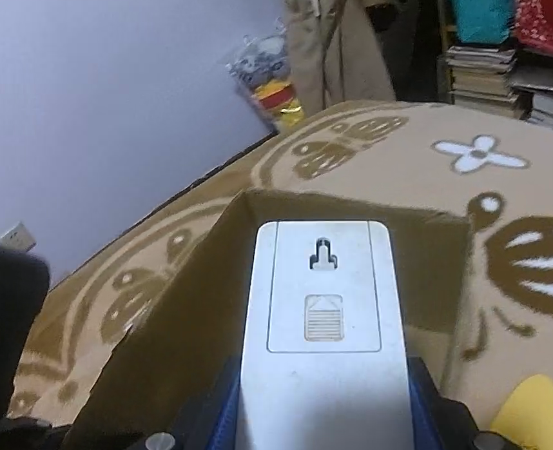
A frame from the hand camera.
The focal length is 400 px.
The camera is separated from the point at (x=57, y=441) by 0.143 m.
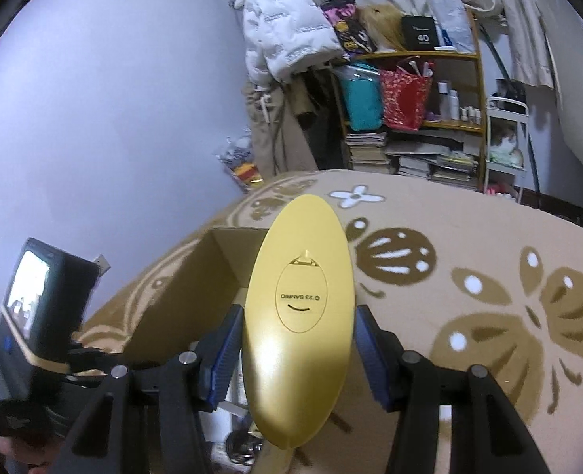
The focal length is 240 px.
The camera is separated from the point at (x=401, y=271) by 0.288 m.
